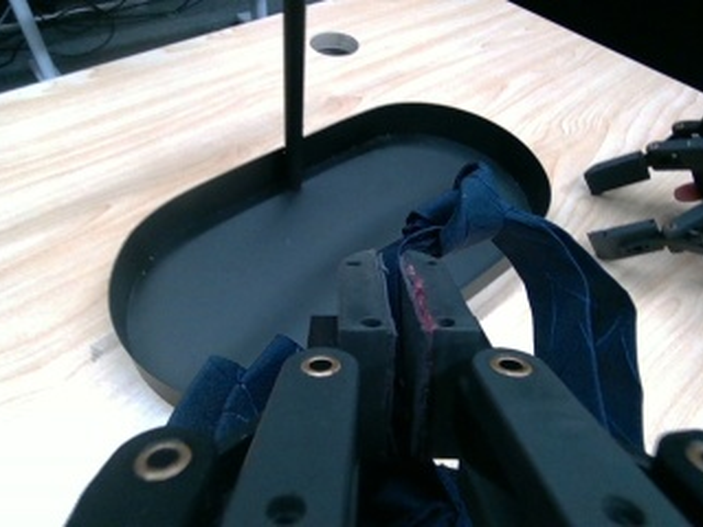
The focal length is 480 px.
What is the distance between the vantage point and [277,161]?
1.060 ft

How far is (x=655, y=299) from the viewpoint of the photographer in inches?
12.18

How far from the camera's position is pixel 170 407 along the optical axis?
0.237m

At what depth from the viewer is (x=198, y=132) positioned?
1.231 ft

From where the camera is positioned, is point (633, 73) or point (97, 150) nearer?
point (97, 150)

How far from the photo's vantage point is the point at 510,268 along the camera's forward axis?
1.033 ft

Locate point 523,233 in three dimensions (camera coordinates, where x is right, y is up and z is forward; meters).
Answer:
(0.045, 0.008, 0.126)

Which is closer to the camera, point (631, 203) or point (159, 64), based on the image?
point (631, 203)

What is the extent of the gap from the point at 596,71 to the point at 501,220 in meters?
0.462

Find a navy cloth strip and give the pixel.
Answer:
(578, 297)

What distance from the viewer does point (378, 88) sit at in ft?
1.436

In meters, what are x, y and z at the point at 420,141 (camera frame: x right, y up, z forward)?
(0.056, 0.099, 0.387)

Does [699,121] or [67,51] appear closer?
[699,121]

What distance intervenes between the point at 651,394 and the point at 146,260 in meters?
0.299

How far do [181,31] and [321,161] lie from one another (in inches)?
64.41

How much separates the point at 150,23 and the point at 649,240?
6.211 feet

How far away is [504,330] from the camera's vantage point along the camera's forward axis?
0.933 feet

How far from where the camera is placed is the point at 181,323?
10.44 inches
